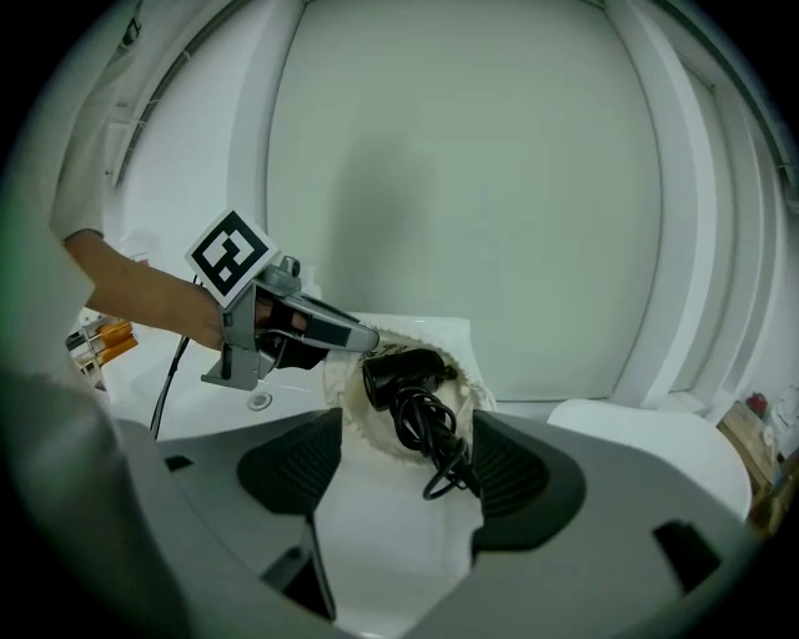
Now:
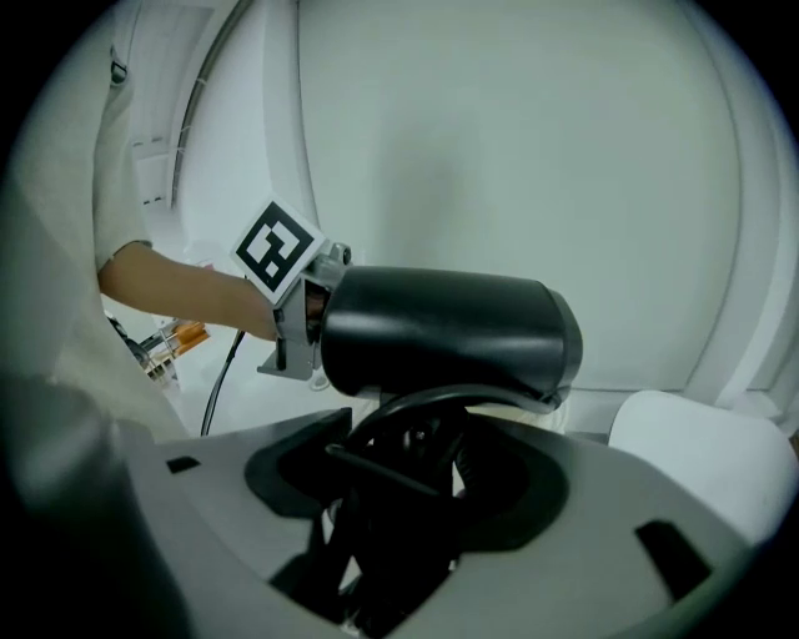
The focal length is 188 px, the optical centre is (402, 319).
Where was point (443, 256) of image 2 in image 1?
[390, 273]
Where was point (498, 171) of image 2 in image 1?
[449, 202]
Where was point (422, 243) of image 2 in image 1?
[371, 259]
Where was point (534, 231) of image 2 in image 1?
[474, 258]
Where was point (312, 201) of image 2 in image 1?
[264, 196]
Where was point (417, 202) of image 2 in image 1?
[371, 220]
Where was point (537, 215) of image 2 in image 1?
[478, 244]
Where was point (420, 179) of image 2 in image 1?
[376, 197]
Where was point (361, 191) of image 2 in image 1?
[317, 200]
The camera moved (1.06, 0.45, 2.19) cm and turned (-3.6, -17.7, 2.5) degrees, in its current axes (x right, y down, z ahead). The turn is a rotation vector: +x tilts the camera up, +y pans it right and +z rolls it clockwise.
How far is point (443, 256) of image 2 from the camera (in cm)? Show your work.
Match in image 1: (390, 273)
Lens distortion: small
With the camera's turn undone = (390, 273) rotated by (3.6, 17.7, -2.5) degrees = (447, 258)
Disparity in x = 447 - 443 = 4 px, too small to triangulate
Depth: about 55.8 cm
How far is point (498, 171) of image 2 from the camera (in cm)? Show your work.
Match in image 1: (449, 202)
Lens distortion: too large to triangulate
Depth: about 38.2 cm
